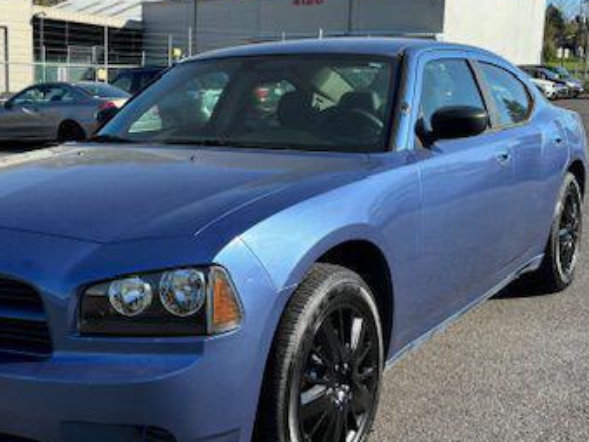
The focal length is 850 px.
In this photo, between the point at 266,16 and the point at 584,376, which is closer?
the point at 584,376

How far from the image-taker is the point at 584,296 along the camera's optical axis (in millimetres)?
5811

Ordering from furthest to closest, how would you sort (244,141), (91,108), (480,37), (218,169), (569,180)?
1. (480,37)
2. (91,108)
3. (569,180)
4. (244,141)
5. (218,169)

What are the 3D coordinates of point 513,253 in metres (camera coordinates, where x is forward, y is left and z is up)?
(4.74, -1.16, -0.17)

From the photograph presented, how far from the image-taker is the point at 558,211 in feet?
18.0

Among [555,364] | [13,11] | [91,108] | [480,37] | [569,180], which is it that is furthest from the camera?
[480,37]

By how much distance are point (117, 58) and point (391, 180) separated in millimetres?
37858

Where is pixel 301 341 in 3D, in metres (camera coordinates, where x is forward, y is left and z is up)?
(2.70, -0.02, -0.38)

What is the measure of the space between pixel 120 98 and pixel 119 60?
998 inches

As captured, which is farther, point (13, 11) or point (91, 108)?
point (13, 11)

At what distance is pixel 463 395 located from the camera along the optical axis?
399cm

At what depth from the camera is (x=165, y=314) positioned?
2417mm

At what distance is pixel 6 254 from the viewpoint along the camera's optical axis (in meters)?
2.51

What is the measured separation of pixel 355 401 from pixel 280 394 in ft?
1.75

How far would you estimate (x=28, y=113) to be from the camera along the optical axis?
1563cm

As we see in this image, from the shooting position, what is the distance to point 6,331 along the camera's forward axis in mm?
2519

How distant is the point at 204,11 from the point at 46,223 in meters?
38.9

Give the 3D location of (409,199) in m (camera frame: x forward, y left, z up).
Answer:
(3.41, -0.44, 0.09)

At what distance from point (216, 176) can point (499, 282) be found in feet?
6.92

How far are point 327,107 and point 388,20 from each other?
32.5 metres

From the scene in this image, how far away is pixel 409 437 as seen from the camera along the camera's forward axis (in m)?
3.50

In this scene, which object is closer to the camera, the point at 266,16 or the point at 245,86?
the point at 245,86

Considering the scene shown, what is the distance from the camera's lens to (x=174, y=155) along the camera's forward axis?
3.55 m
